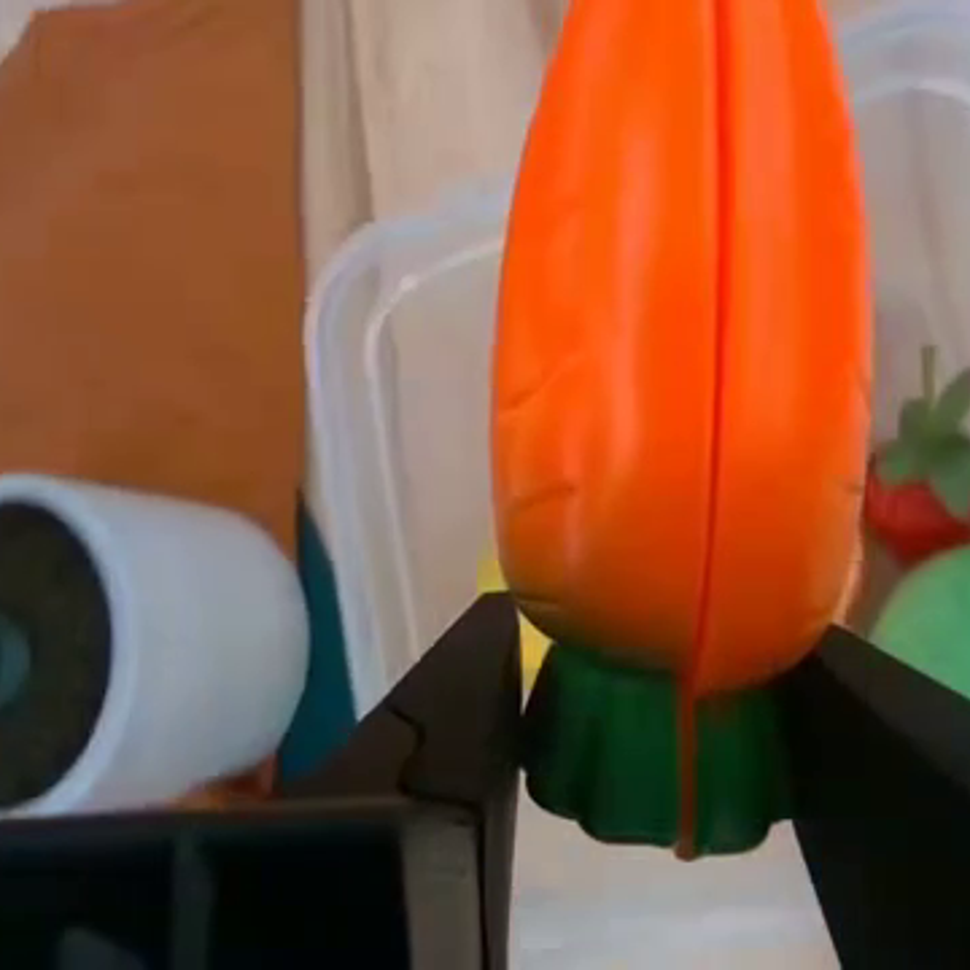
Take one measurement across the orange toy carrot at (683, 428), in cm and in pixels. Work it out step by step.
True span ≈ 3.3 cm
Opposite edges: (494, 428), (866, 428)
Apparent span = 866 - 494 = 372 px
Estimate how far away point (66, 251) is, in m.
0.351
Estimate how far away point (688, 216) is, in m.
0.070
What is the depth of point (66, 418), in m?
0.333
